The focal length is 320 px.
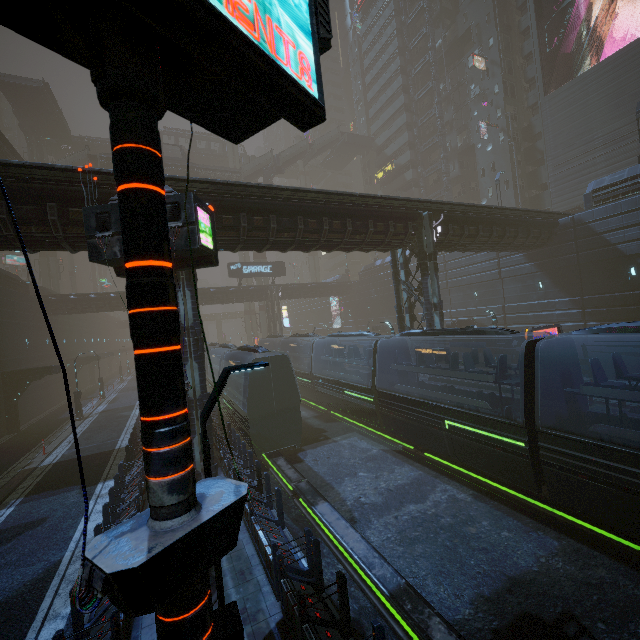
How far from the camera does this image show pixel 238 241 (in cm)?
1459

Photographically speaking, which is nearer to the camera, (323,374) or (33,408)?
(323,374)

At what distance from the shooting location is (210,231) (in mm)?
7844

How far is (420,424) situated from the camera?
14.4 m

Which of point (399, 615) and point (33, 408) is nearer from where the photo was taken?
point (399, 615)

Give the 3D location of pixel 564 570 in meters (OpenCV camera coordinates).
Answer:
(6.47, 6.63, 8.47)

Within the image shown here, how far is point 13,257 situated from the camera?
57500mm

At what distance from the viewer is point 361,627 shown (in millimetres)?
7129

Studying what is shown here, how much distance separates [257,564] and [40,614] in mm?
5033

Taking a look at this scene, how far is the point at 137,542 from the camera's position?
5.71ft

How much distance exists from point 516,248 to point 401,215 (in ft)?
41.7

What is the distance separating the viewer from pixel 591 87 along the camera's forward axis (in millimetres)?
30500

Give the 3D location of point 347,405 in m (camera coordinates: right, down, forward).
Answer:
(1.77, 5.50, 20.58)

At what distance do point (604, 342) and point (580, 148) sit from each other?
71.0ft

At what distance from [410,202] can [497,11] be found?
138 feet

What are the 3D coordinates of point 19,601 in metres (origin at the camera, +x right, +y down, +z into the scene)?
(-7.50, 7.02, 7.98)

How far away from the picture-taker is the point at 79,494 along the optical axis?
44.2ft

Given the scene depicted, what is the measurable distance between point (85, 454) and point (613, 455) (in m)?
23.8

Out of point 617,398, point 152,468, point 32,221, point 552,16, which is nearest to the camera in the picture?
point 152,468

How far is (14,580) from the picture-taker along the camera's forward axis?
8.75 m

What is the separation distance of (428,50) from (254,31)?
6358 cm

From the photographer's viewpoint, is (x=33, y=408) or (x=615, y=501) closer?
(x=615, y=501)

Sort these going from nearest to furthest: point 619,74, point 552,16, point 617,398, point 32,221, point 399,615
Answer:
point 399,615 → point 617,398 → point 32,221 → point 619,74 → point 552,16
